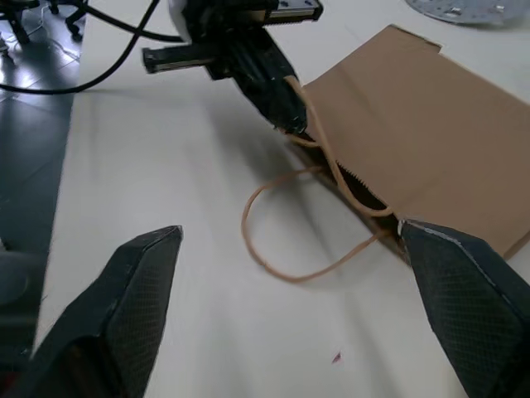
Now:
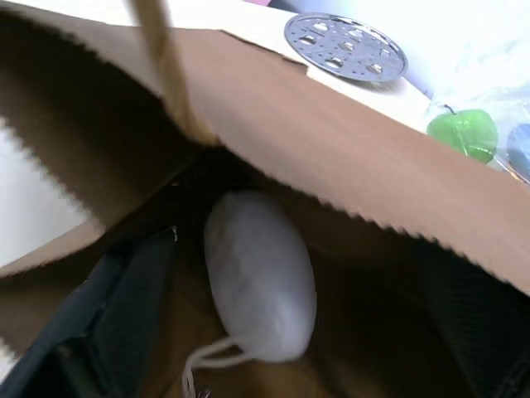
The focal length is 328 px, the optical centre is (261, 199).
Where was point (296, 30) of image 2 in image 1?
out of view
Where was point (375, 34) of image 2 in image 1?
out of view
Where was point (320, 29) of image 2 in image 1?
out of view
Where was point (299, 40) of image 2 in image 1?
out of view
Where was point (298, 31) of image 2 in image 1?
out of view
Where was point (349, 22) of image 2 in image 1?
out of view
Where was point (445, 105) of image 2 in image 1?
out of view
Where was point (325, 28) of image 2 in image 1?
out of view
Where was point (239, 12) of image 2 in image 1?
out of view
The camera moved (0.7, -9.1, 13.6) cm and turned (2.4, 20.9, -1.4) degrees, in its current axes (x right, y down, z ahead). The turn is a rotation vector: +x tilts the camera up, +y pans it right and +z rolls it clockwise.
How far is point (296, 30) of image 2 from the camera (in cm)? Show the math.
Same point in image 1: out of view, so can't triangulate
Depth: about 46.0 cm
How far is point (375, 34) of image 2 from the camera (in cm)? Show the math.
Same point in image 1: out of view, so can't triangulate
Depth: about 50.2 cm
